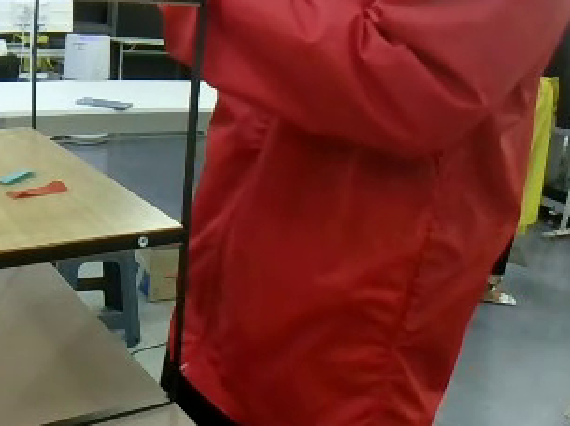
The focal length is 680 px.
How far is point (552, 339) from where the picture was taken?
As far as I can tell, point (552, 339) is 276.4 cm from the camera.

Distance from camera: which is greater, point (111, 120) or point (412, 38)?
Between point (111, 120) and point (412, 38), the more distant from the lens is point (111, 120).

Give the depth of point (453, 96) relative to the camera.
As far as I can tell, point (453, 96) is 47.3 cm from the camera.

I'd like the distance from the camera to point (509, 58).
Point (509, 58) appears at a camera distance of 47.5 cm.

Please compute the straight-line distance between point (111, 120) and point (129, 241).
The straight-line distance between point (111, 120) and point (129, 241) is 148.7 cm.

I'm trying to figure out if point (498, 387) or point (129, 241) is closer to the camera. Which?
Of point (498, 387) and point (129, 241), nearest the camera position is point (129, 241).

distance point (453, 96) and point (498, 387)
Straight-line distance, point (453, 96) to point (498, 387): 207.0 cm.

